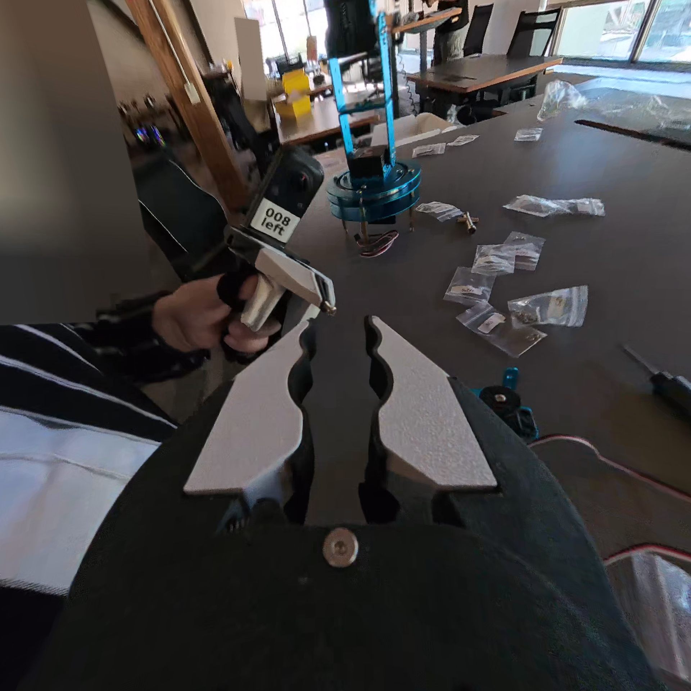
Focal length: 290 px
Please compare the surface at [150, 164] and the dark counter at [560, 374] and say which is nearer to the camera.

the dark counter at [560, 374]

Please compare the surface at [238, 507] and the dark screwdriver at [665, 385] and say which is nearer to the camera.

the surface at [238, 507]

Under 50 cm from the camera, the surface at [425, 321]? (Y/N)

Y

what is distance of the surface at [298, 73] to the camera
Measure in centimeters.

337.3 cm

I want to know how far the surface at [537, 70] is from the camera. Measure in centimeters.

214.8 cm

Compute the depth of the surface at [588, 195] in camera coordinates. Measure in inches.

14.7 in

